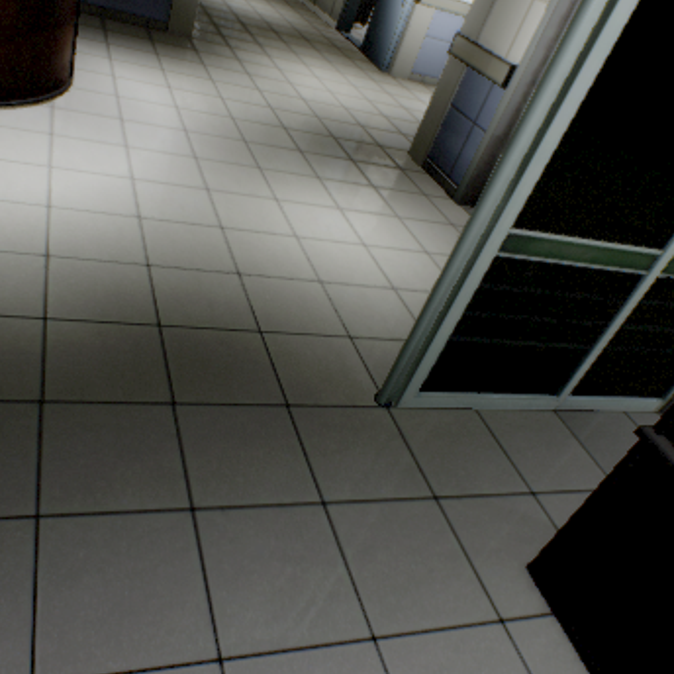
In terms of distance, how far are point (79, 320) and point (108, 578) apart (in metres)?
1.23

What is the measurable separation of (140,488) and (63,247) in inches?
59.8

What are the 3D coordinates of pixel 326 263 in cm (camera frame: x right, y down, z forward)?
(-8, -46, 385)

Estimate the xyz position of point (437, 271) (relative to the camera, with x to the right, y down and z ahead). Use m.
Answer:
(0.66, -0.45, 4.28)

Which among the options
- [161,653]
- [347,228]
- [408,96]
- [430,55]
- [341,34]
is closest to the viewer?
[161,653]

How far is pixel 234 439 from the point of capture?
2456 millimetres

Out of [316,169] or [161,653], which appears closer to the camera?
[161,653]

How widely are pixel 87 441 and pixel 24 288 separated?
3.08 feet

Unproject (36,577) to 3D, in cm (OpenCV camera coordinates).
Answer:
(-88, 69, 177)

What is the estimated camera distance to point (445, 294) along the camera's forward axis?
8.60 ft

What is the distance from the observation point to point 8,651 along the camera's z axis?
160 centimetres

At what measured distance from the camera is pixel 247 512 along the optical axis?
222cm

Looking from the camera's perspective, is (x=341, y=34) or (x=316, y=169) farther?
(x=341, y=34)

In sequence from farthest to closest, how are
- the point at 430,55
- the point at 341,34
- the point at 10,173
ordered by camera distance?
the point at 341,34
the point at 430,55
the point at 10,173

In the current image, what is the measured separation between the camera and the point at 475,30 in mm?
5321

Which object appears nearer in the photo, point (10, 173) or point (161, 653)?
point (161, 653)

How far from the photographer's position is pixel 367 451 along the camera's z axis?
2.67 meters

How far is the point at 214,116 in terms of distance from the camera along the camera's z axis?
526 centimetres

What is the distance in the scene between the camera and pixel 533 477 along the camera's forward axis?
2931 mm

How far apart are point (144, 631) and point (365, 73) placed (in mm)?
8078

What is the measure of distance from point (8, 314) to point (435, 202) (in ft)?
12.1

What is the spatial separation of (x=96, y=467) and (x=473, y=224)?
1629mm

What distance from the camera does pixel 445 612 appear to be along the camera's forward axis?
2204mm
